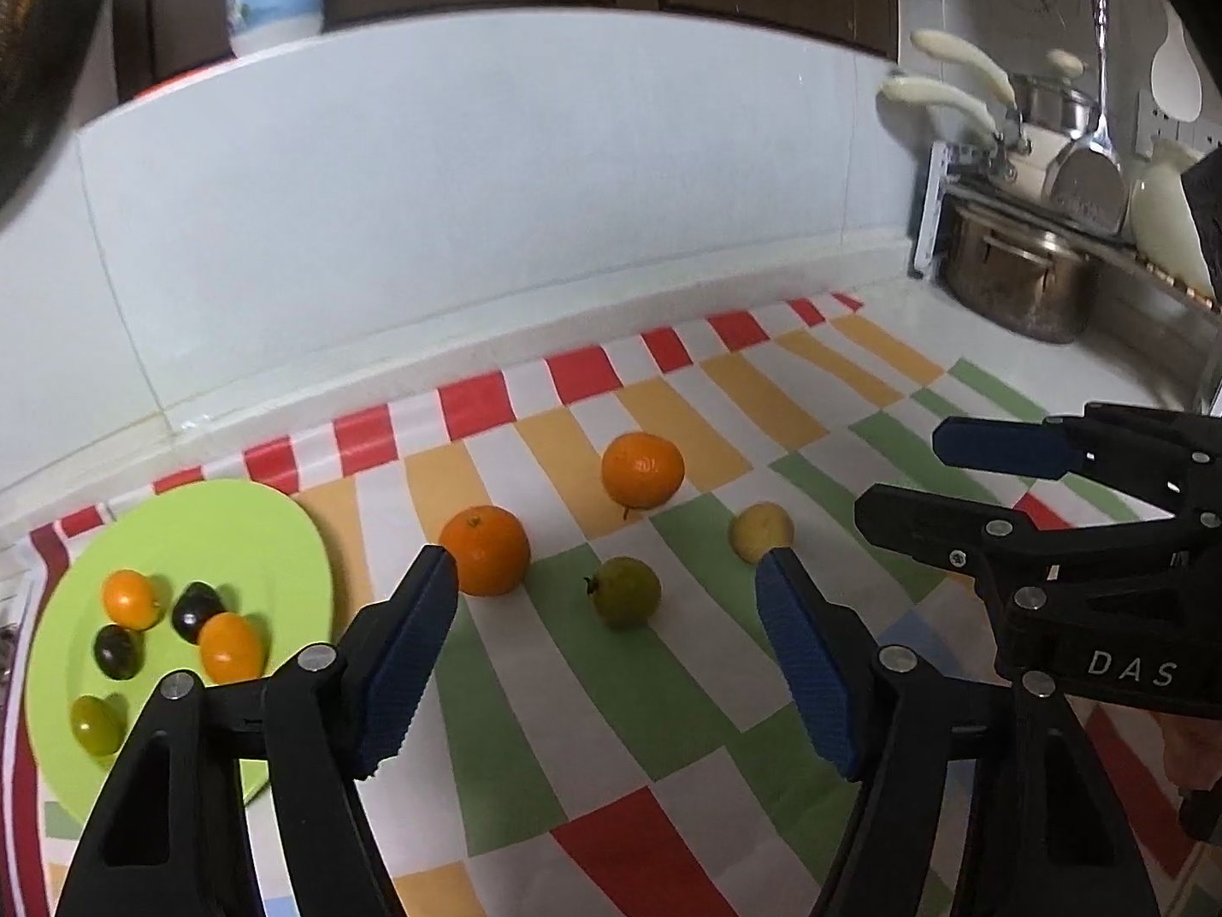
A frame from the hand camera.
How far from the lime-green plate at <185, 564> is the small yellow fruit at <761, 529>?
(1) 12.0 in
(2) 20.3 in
1
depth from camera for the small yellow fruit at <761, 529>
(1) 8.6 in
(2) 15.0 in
1
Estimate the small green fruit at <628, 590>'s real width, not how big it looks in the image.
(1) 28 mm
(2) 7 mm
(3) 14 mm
1
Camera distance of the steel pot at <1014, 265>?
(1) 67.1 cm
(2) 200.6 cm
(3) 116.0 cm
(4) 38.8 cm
4
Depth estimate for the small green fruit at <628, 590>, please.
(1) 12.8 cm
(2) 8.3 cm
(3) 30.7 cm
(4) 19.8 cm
4
